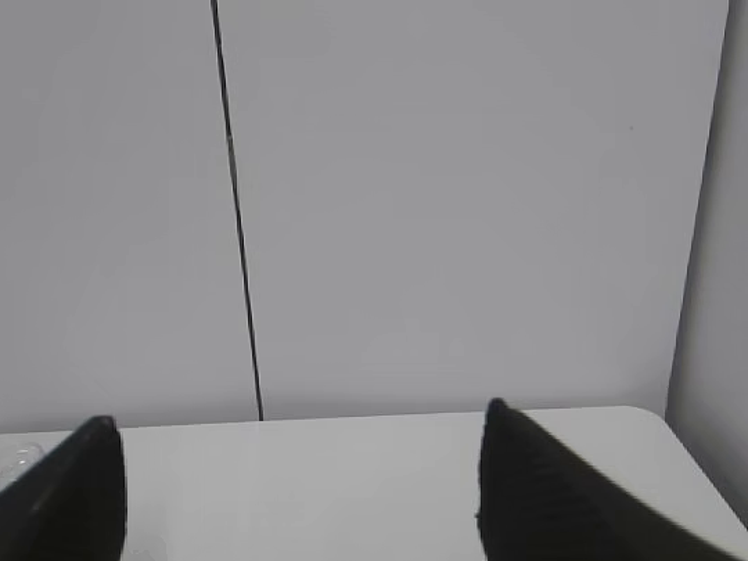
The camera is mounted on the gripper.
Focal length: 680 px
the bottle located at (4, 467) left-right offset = 16 centimeters left.
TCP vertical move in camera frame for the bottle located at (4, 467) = Down.
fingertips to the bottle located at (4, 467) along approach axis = 22 centimeters.
